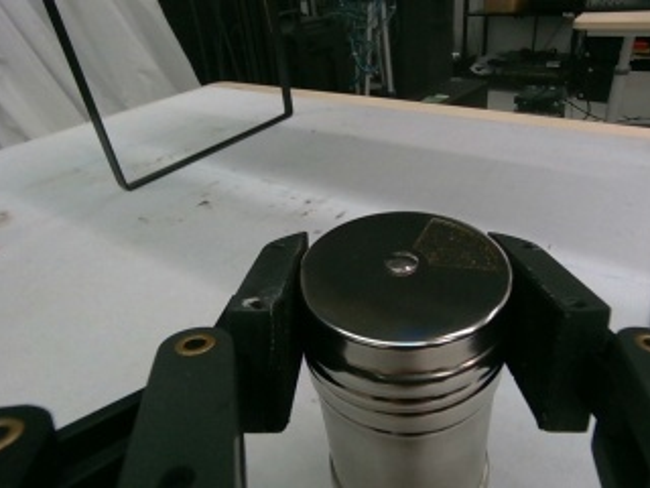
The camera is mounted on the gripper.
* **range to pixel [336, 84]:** 214.7 centimetres
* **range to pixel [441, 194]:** 29.4 centimetres
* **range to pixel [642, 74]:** 133.8 centimetres
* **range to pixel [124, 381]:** 18.9 centimetres
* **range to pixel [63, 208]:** 34.2 centimetres
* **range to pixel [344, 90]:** 221.7 centimetres
